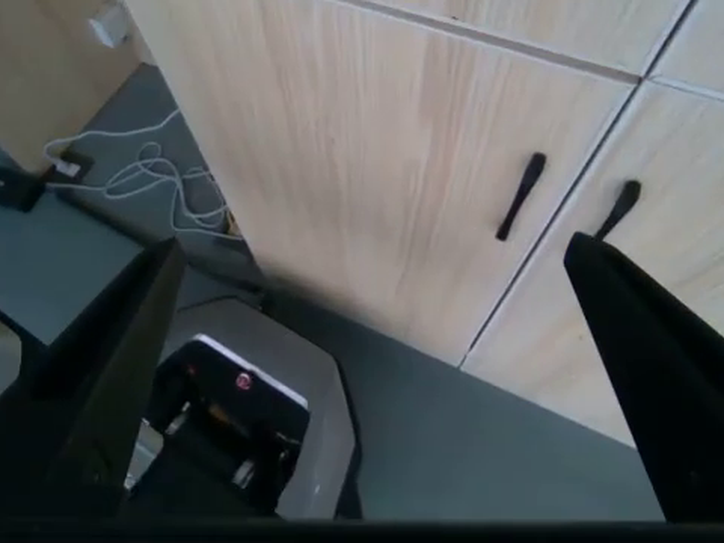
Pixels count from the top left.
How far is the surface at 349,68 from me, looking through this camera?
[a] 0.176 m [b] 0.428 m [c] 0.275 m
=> b
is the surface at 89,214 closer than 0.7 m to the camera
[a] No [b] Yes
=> a
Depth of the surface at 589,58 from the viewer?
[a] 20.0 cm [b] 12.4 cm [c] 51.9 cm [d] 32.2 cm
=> d
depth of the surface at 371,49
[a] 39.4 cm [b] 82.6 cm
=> a
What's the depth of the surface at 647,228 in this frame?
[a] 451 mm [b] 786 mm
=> a
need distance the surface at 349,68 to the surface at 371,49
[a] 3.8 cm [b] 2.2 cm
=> a
